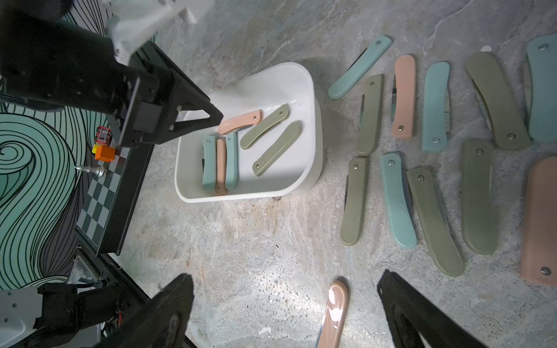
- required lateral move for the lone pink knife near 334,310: right
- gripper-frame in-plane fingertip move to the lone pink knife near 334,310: right: 5.9 centimetres / down: 14.3 centimetres
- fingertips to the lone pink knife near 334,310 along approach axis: 7.2 centimetres
